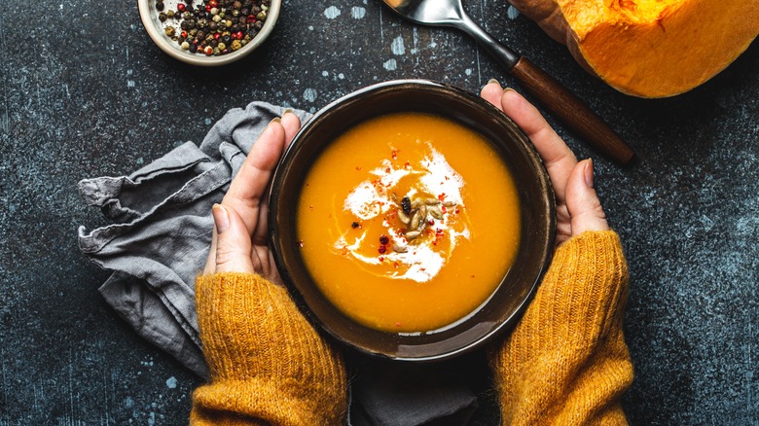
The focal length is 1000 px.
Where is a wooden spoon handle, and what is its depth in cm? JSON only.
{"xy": [571, 111], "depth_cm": 64.5}
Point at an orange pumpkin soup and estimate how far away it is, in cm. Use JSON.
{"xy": [409, 222], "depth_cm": 57.3}
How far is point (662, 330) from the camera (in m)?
0.664
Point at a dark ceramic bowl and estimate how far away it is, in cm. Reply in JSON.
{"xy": [512, 158], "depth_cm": 58.5}
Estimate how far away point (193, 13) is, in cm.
66.5
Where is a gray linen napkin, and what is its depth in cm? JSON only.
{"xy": [181, 251], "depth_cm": 64.8}
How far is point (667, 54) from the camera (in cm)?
58.9
